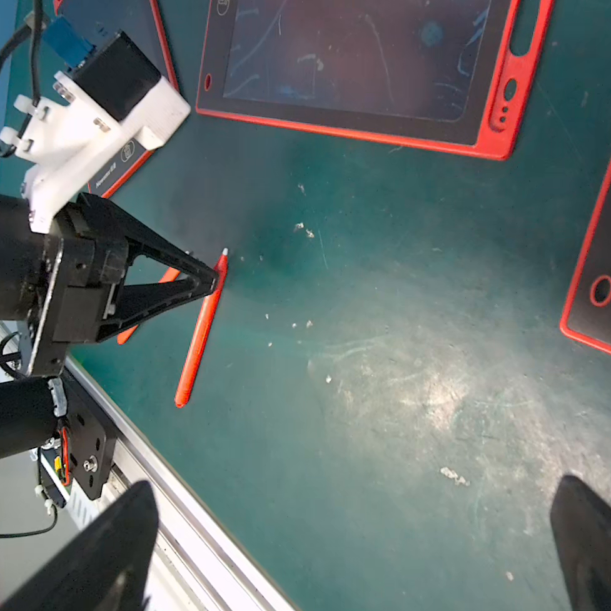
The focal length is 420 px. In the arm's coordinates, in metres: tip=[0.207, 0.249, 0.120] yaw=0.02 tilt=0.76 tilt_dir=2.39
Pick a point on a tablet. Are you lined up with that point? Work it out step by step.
Tablet: pixel (363, 15)
Going straight down, the gripper lands at: (499, 406)
Offset right in the picture ≈ -0.067 m
Offset up in the picture ≈ 0.184 m
Picture right, in the arm's axes = (cos(yaw), sin(yaw)) = (cos(0.02), sin(0.02)) = (1.000, 0.020)
Picture up, in the arm's axes = (-sin(yaw), cos(yaw)) = (-0.020, 1.000)
Move = offset right × picture right + offset up × picture up = -0.067 × (1.000, 0.020) + 0.184 × (-0.020, 1.000) = (-0.071, 0.183) m
New position = tip + move = (0.207, 0.249) + (-0.071, 0.183) = (0.136, 0.432) m
Distance to move = √((-0.071)² + 0.183²) = 0.196 m
Lined up (within 0.02 m)? 0.196 ≥ 0.02, so no
